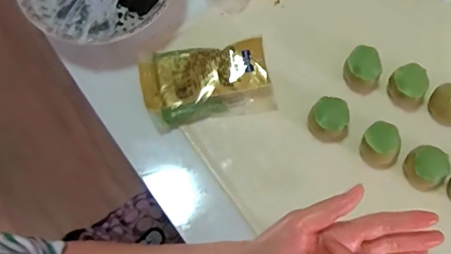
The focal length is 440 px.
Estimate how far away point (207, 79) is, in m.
0.478
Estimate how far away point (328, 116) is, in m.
0.457
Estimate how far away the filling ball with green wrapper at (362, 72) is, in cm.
49.0
